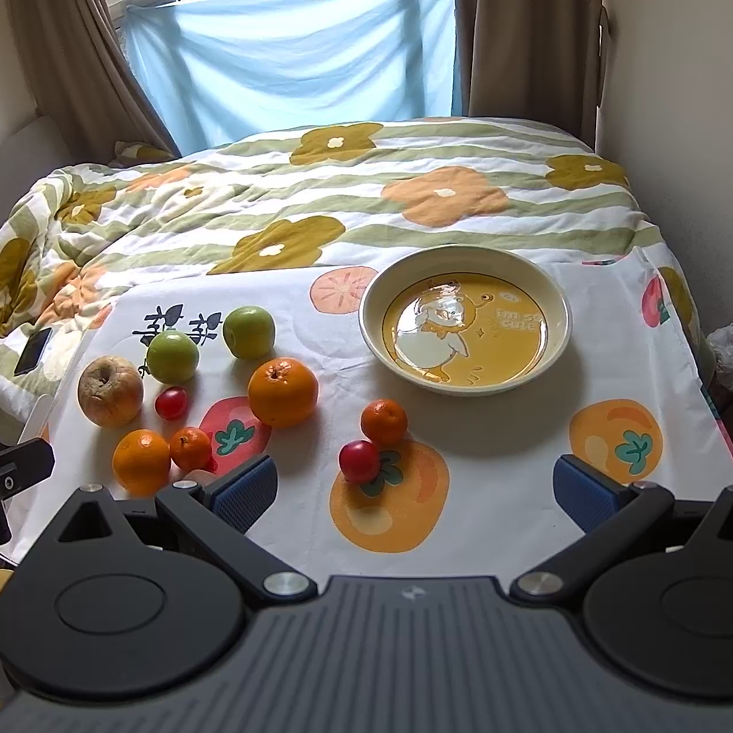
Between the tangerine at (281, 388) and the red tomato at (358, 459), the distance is 8.5 cm.
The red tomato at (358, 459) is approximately 3.1 cm in width.
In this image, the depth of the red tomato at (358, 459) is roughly 31.5 cm.
